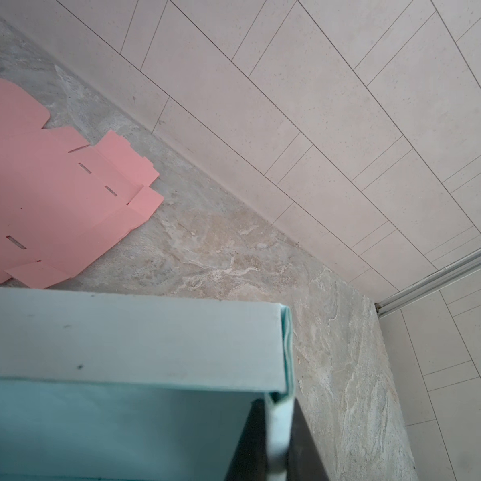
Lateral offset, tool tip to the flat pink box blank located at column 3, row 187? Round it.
0.30 m to the left
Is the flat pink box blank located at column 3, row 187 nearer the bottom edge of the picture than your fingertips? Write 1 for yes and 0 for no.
0
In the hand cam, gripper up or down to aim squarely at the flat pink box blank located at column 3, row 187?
up
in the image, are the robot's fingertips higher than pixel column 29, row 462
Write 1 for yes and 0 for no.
1
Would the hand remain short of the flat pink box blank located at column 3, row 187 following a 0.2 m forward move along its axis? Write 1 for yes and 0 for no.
1
